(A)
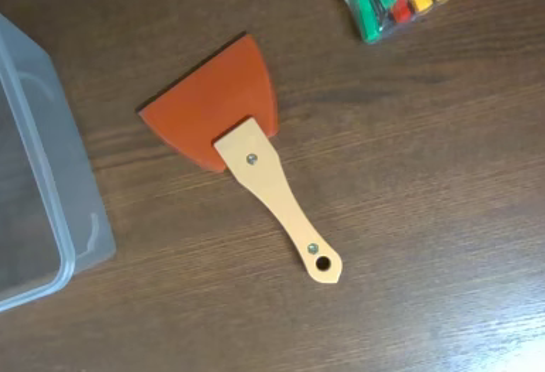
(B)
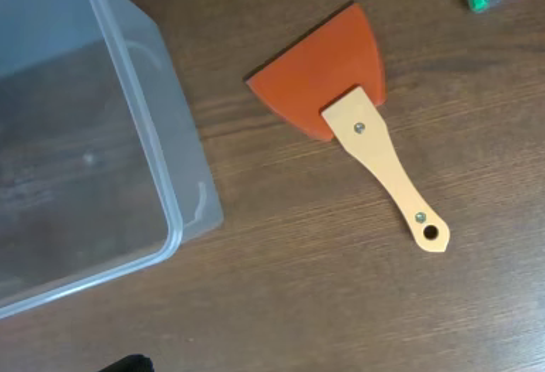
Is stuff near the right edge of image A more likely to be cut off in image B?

yes

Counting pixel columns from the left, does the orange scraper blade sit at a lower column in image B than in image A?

no

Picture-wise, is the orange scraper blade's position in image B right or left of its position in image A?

right

